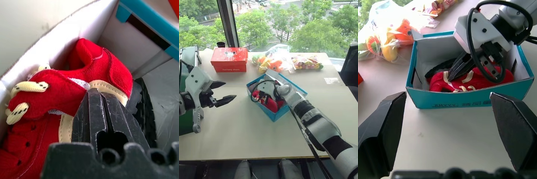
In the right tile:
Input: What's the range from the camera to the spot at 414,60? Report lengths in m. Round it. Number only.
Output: 0.29
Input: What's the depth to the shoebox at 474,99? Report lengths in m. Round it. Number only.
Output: 0.26
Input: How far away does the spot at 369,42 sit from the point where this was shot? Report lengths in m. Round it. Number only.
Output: 0.39
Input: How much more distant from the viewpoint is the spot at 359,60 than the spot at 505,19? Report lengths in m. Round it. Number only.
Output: 0.19
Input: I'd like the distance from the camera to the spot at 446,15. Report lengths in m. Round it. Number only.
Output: 0.51
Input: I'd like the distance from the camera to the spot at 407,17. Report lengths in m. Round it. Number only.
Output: 0.42
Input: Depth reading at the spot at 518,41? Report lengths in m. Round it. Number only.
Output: 0.23
